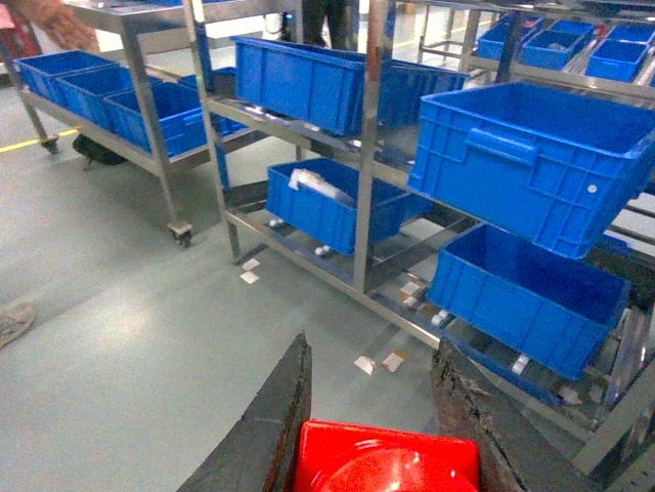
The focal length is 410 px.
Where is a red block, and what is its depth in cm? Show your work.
Pixel: (342, 456)
Edge pixels: (299, 456), (478, 456)
Span in the image = 478 - 299 = 179 px
Physical span ≈ 3.3 cm
Depth = focal length · physical span / span in the image = 410 · 3.3 / 179 = 7.6 cm
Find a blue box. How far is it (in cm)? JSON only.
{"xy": [544, 163], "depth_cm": 57.9}
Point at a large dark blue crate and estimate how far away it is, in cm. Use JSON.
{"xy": [317, 214], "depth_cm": 134.1}
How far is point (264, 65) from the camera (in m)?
1.123
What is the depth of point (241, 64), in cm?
119.1
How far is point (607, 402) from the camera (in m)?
1.001
